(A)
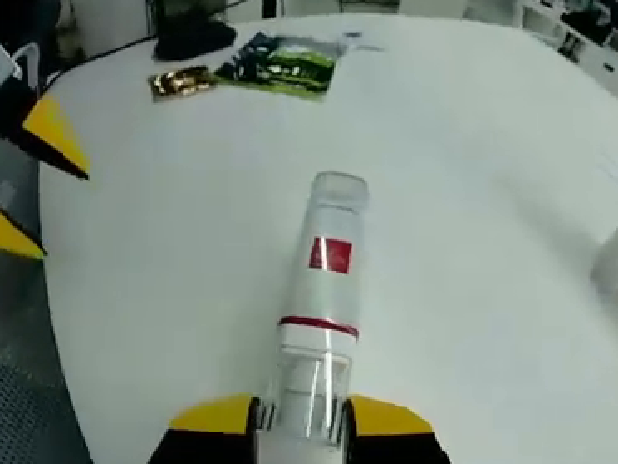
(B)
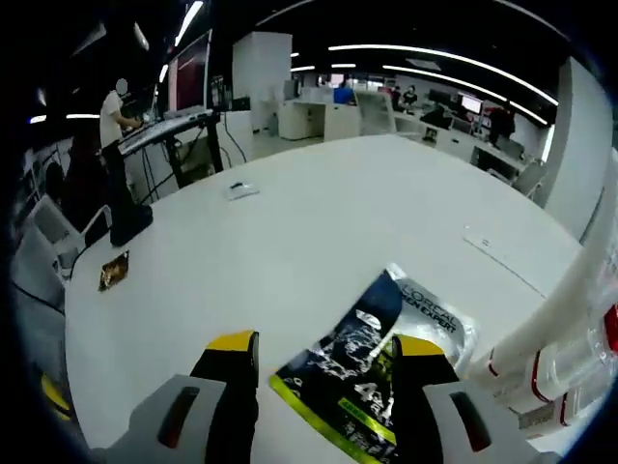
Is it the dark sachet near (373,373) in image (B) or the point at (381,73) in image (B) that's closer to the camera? the dark sachet near (373,373) in image (B)
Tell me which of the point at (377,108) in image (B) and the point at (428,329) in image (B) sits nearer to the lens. the point at (428,329) in image (B)
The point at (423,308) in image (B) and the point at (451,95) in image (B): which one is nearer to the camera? the point at (423,308) in image (B)
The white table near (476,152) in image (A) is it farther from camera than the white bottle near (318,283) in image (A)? yes
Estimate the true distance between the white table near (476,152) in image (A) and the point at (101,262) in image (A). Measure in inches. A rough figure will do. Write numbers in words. twelve inches
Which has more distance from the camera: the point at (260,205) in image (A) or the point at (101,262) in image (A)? the point at (260,205) in image (A)
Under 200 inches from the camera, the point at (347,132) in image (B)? yes
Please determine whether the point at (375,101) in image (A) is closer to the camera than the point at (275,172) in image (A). no
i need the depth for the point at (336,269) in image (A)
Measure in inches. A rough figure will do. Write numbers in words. five inches
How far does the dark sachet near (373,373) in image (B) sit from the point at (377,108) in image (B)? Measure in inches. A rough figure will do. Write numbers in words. seventy inches
